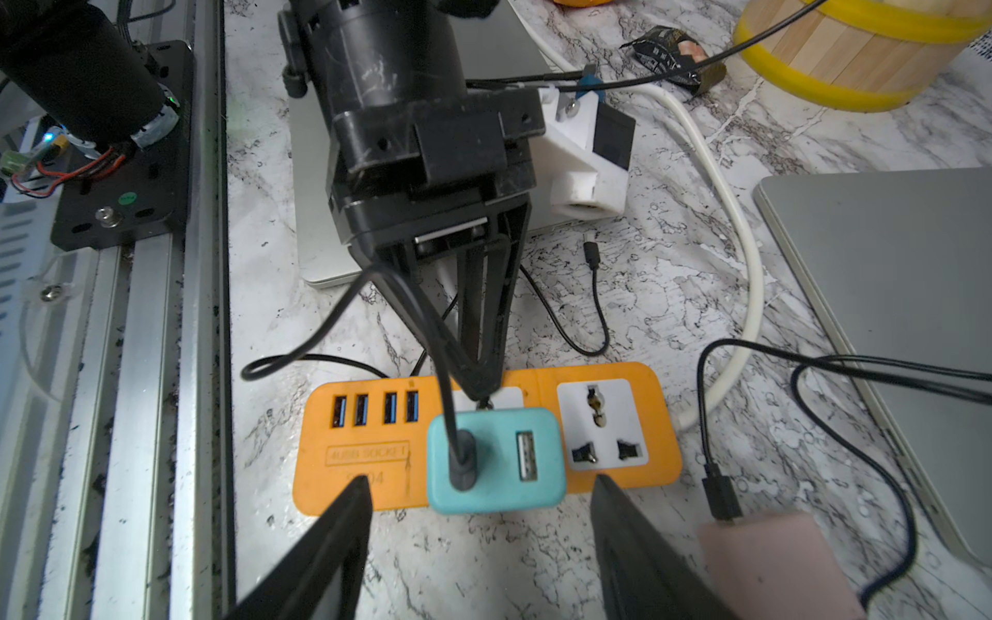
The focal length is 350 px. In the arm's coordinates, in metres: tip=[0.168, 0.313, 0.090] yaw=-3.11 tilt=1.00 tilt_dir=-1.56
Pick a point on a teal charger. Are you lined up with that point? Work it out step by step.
Teal charger: at (497, 461)
Where the gripper would land if lowered vertically: (487, 501)
Gap right in the image ≈ 0.002 m
Gap up in the image ≈ 0.009 m
Image right, in the arm's axes = (cos(yaw), sin(yaw)) = (cos(-3.11), sin(-3.11)) = (-1.000, -0.032)
Image up, in the arm's axes = (-sin(yaw), cos(yaw)) = (0.032, -1.000)
Move = gap right · image right + gap up · image up = 0.002 · (-1.000, -0.032) + 0.009 · (0.032, -1.000) = (-0.002, -0.009) m
Target = tip + move = (0.168, 0.313) + (-0.002, -0.009) = (0.166, 0.304) m
Length of the move = √((-0.002)² + (-0.009)²) = 0.009 m
Lined up (within 0.02 m)? 0.009 < 0.02, so yes
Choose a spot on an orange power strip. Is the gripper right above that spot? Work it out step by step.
Orange power strip: at (311, 467)
Where the gripper would land if lowered vertically: (487, 501)
Gap right in the image ≈ -0.069 m
Gap up in the image ≈ 0.012 m
Image right, in the arm's axes = (cos(yaw), sin(yaw)) = (cos(-3.11), sin(-3.11)) = (-1.000, -0.032)
Image up, in the arm's axes = (-sin(yaw), cos(yaw)) = (0.032, -1.000)
Move = gap right · image right + gap up · image up = -0.069 · (-1.000, -0.032) + 0.012 · (0.032, -1.000) = (0.069, -0.010) m
Target = tip + move = (0.168, 0.313) + (0.069, -0.010) = (0.237, 0.303) m
Length of the move = √(0.069² + (-0.010)²) = 0.070 m
Lined up (within 0.02 m)? 0.070 ≥ 0.02, so no
